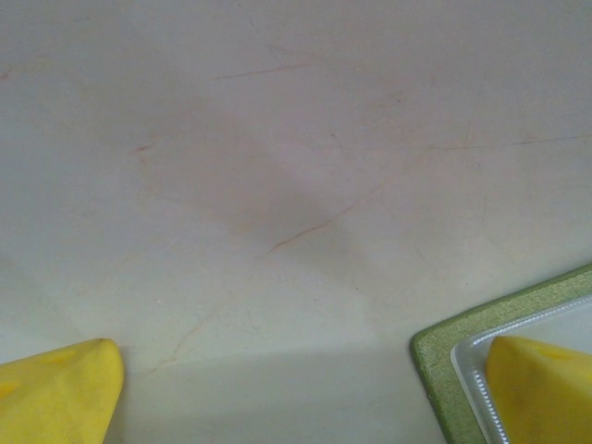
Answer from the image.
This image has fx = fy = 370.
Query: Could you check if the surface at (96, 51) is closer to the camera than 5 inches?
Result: yes
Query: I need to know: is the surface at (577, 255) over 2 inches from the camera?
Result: yes
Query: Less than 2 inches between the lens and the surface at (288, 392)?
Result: no
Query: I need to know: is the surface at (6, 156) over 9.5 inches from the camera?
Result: no
